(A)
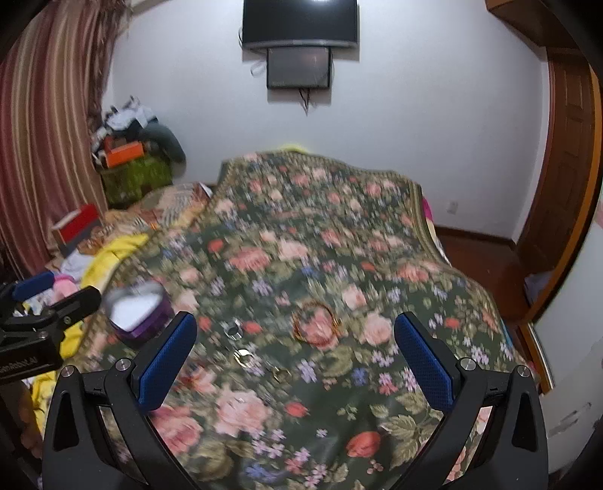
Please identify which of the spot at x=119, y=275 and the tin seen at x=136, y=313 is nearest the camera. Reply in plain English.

Between the spot at x=119, y=275 and the tin seen at x=136, y=313, the lens is nearest to the tin seen at x=136, y=313.

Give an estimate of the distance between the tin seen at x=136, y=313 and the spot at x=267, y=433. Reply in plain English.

Measured point to point, the tin seen at x=136, y=313 and the spot at x=267, y=433 are 0.218 m apart.

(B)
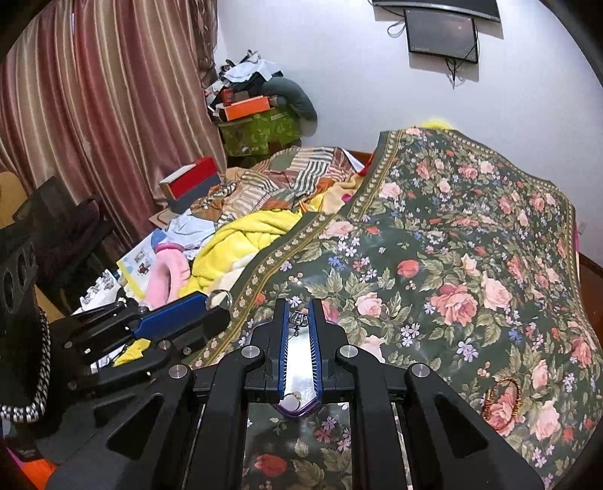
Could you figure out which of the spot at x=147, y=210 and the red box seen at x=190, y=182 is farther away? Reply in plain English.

When the spot at x=147, y=210 and the red box seen at x=190, y=182 are compared by camera distance, the farther is the spot at x=147, y=210.

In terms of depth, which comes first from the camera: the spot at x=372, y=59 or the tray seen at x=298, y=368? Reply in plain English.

Weighing the spot at x=372, y=59 against the tray seen at x=298, y=368 for camera distance, the nearer is the tray seen at x=298, y=368.

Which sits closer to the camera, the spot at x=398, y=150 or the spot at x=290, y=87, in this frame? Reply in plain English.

Measured from the camera, the closer of the spot at x=398, y=150 and the spot at x=290, y=87 is the spot at x=398, y=150.

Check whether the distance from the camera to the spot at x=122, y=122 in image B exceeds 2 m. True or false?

false

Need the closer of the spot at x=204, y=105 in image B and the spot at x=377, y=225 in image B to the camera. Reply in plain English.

When the spot at x=204, y=105 in image B and the spot at x=377, y=225 in image B are compared by distance to the camera, the closer is the spot at x=377, y=225 in image B.

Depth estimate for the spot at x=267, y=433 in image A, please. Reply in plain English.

Along the camera's viewing axis, the spot at x=267, y=433 in image A is 0.168 m out.

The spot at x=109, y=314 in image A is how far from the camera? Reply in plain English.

The spot at x=109, y=314 in image A has a depth from the camera of 0.236 m.

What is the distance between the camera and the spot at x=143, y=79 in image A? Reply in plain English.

The spot at x=143, y=79 in image A has a depth from the camera of 1.215 m.

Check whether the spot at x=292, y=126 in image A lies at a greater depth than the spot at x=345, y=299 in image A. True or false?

true

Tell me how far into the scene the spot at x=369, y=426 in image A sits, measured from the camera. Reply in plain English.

The camera is separated from the spot at x=369, y=426 in image A by 0.146 m.

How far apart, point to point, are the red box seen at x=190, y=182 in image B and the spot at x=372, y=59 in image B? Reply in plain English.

Measured in 3D, the distance from the red box seen at x=190, y=182 in image B to the spot at x=372, y=59 in image B is 1.273 m.

